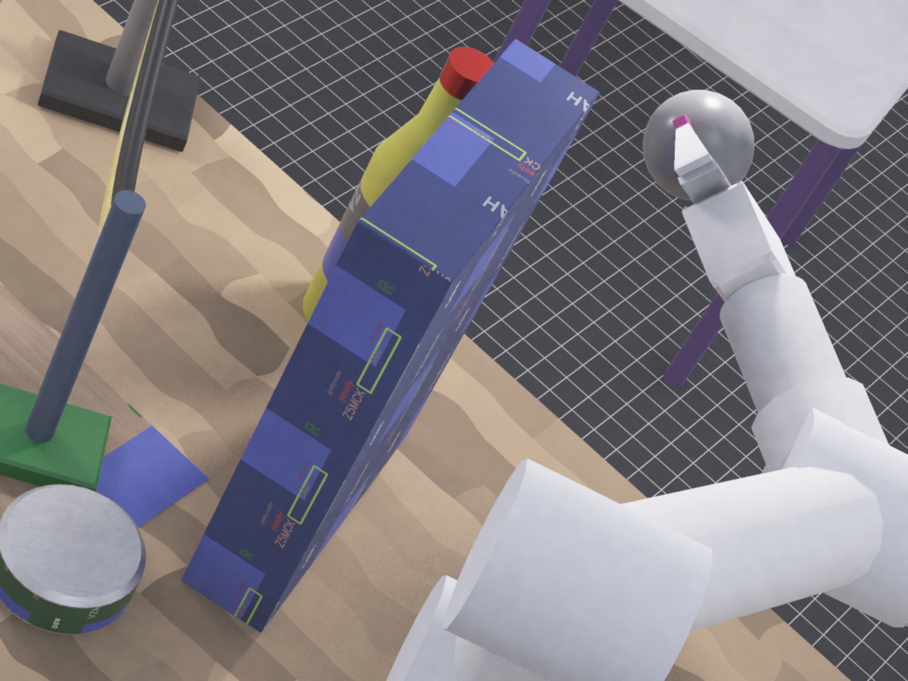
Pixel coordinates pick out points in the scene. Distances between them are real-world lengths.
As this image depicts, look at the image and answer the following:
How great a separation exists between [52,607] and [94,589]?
0.025m

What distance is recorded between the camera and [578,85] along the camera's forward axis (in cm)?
135.0

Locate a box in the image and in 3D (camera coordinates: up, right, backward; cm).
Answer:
(387,330), at (0.5, -3.4, -124.3)

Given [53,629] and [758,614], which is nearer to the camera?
[53,629]

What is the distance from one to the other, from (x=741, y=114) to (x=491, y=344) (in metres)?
1.550

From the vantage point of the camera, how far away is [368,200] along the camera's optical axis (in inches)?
59.81

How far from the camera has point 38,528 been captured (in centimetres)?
136.2

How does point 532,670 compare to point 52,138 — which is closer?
point 532,670

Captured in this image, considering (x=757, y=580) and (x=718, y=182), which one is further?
(x=718, y=182)

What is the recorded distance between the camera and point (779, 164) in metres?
3.448

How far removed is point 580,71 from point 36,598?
2.182m

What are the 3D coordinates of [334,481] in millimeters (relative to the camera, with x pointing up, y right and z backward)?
(-76, -65, -1320)

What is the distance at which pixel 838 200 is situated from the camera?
344.4cm

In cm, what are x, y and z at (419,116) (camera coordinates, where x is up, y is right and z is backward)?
(13.7, -2.1, -148.8)

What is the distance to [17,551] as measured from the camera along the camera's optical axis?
134.6 cm

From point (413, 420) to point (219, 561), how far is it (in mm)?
193

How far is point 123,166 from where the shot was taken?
1368mm

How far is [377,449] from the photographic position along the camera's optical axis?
4.592ft
